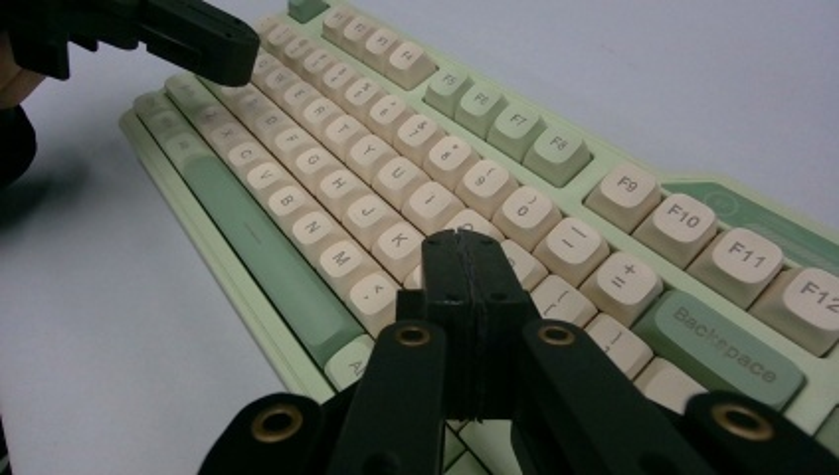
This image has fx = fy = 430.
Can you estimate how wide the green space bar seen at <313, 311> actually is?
0.7 in.
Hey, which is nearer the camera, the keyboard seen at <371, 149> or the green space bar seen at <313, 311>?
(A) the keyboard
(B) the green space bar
B
